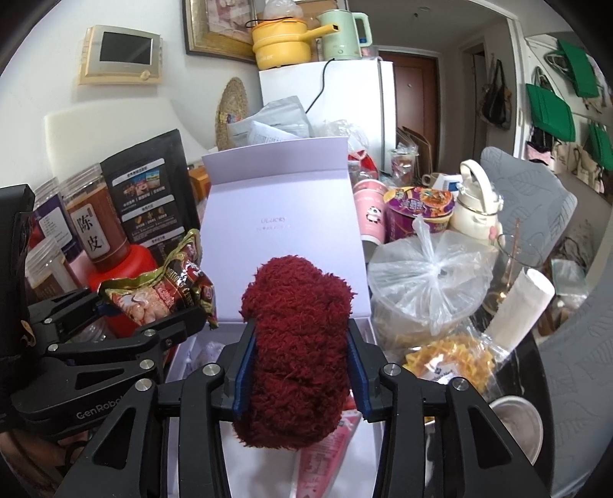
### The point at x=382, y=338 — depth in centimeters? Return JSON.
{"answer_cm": 24.9}

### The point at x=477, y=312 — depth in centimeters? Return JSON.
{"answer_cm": 29.0}

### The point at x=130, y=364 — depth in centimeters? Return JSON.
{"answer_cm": 7.6}

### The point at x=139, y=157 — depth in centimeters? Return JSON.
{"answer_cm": 24.4}

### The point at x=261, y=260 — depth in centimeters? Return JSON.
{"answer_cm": 28.8}

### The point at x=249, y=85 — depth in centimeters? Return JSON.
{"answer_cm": 78.2}

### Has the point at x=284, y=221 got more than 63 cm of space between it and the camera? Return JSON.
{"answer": false}

